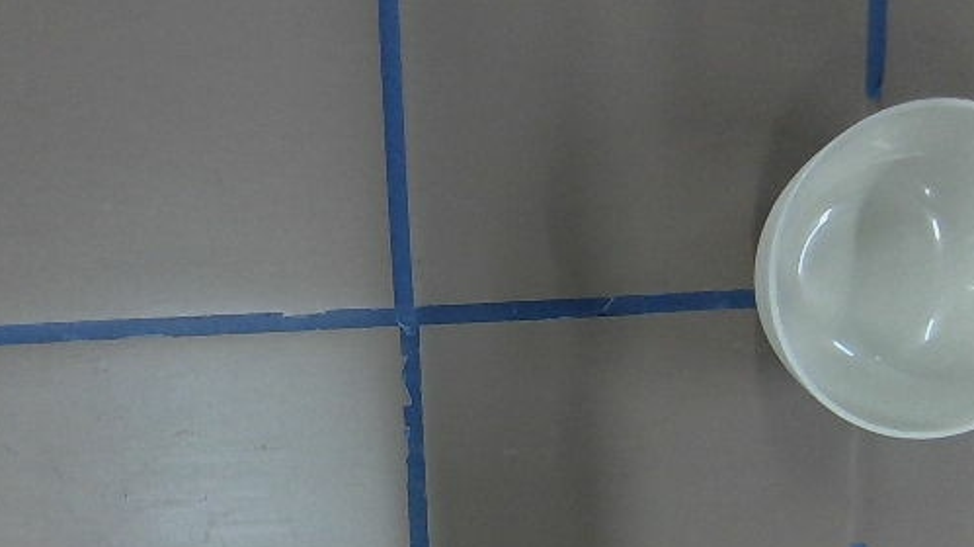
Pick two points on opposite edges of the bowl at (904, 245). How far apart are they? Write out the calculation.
Physical size ≈ 14.8 cm
Edges: (902, 104), (902, 436)
Apparent size = 436 − 104 = 332 px
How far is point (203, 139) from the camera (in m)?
0.45
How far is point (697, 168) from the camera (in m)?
0.46
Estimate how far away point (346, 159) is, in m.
0.45
